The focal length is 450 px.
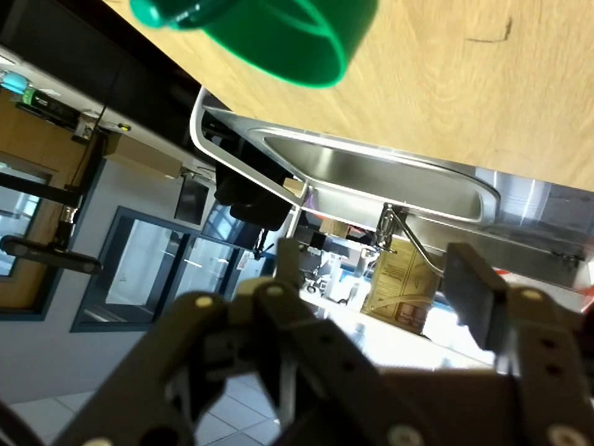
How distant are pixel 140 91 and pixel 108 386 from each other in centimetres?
328.8

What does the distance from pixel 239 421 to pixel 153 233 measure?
2.20m

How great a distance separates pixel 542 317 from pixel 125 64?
130.55 inches

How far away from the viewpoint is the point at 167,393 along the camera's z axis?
0.283 feet

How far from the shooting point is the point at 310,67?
0.616 feet

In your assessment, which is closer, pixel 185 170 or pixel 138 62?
pixel 138 62

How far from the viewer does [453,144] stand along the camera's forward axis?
1.722 feet

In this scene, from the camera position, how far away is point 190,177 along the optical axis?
3.85 metres

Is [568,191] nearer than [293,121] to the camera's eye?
Yes

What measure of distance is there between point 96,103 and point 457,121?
7.471ft

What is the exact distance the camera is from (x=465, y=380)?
9.5cm

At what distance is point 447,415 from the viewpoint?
85 millimetres

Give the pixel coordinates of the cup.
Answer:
[349,31]

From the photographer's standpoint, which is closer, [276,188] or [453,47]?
[453,47]

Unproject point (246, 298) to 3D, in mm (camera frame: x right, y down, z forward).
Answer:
(-14, 21, 126)

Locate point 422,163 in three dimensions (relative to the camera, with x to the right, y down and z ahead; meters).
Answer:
(0.178, -0.085, 0.652)

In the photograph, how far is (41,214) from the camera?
3373 mm

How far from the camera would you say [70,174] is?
338.5 cm
